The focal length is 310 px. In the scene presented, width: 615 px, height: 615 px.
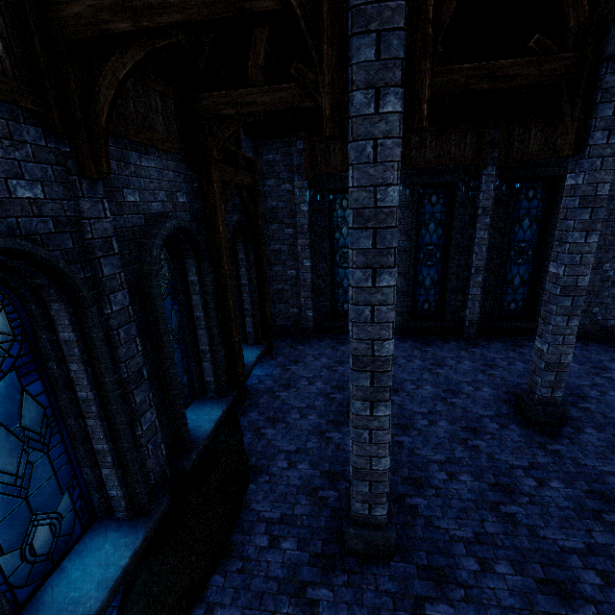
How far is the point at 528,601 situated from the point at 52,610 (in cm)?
566

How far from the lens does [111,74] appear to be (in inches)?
131

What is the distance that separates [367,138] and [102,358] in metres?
3.87

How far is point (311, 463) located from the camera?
6113mm

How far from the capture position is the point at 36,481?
3592 mm

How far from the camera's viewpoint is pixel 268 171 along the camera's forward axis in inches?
415

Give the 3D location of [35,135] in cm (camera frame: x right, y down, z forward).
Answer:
(-283, -179, 319)

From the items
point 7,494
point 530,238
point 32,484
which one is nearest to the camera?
point 7,494

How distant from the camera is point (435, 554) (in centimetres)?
442

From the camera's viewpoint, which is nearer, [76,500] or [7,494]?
[7,494]

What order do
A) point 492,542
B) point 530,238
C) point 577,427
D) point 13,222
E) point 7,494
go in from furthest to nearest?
1. point 530,238
2. point 577,427
3. point 492,542
4. point 7,494
5. point 13,222

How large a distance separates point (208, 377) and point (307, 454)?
2.80 m

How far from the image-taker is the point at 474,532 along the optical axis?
4.69m

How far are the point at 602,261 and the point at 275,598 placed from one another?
1277 cm

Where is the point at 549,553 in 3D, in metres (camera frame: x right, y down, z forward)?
(3.44, 3.49, 4.37)

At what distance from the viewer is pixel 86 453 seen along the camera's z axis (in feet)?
13.6

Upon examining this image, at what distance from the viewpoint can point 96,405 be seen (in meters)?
3.87

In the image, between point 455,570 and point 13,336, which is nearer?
point 13,336

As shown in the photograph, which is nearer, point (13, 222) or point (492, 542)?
point (13, 222)

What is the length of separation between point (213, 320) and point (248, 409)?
2.65 m

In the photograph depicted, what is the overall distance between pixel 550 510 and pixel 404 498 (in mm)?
2276

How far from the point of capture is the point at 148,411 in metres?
4.84

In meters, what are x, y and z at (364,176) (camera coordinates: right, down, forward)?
(0.56, -1.28, 3.00)
